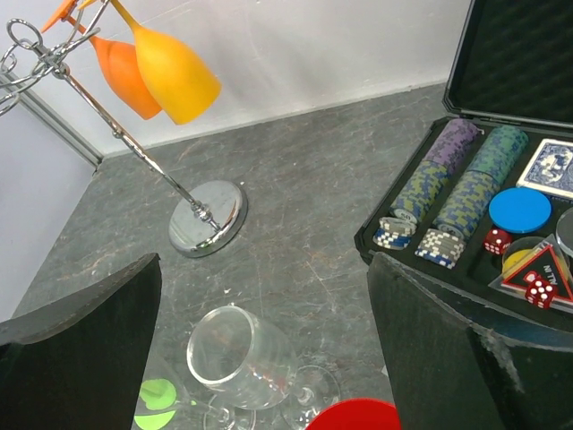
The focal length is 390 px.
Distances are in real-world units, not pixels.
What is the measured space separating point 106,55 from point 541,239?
1.785 ft

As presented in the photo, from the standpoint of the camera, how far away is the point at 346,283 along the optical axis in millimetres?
469

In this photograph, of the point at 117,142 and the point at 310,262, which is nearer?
the point at 310,262

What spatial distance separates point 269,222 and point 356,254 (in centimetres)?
15.2

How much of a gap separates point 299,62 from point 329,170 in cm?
20.8

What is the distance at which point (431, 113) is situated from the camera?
573 millimetres

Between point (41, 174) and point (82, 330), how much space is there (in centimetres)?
96.5

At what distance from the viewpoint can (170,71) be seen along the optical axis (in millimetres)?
452

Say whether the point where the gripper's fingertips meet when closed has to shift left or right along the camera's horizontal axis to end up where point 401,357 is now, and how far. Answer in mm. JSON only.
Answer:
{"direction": "right", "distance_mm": 42}

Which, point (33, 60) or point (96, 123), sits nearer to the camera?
point (33, 60)

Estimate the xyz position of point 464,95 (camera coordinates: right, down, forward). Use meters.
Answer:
(0.215, -0.145, 0.477)

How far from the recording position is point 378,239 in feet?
1.374

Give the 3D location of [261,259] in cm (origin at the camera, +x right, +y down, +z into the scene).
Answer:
(-3.5, 6.2, 54.6)

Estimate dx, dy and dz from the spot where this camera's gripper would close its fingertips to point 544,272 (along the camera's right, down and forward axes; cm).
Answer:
(22.8, 3.2, 18.8)

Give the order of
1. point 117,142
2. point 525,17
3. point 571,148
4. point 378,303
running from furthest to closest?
1. point 117,142
2. point 525,17
3. point 571,148
4. point 378,303

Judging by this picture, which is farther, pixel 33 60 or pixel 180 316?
pixel 33 60

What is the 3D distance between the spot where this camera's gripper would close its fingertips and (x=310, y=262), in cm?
36.5

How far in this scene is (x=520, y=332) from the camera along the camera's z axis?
0.075 m

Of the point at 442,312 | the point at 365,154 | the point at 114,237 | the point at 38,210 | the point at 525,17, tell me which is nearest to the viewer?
the point at 442,312

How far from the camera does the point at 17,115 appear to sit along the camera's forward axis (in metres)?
0.839

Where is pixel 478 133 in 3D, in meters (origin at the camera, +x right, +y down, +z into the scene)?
(0.219, -0.093, 0.450)

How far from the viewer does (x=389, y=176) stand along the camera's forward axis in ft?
1.766

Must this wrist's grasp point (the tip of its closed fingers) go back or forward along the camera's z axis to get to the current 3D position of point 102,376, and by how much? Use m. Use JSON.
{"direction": "back", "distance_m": 0.056}

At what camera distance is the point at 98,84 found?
2.600ft

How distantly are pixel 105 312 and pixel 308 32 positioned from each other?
61.0 centimetres

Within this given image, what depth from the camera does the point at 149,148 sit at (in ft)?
2.878

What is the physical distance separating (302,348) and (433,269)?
0.174 m
